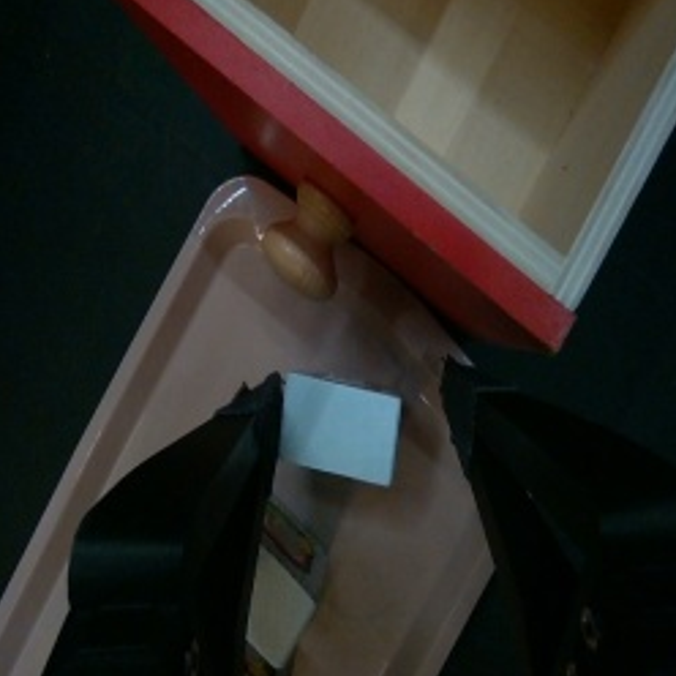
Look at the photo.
how much deeper in the frame is the board @ (156,429) than the surface at (271,601)
(Unit: millimetres) Just the number.
Answer:
40
What's the range from the camera to the surface at (568,355)? (Unit: millimetres) Just the number.
Answer:
172
I want to know how far the surface at (25,173) is from the camera. (Unit: millimetres) Just the number.
Answer:
195
what is distance of the surface at (20,543) to the camera
(Unit: millimetres) Just the number.
Answer:
190
Distance between the board @ (156,429) and the surface at (568,355) please
(Unit: millimetres) Just the number.
Answer:
175
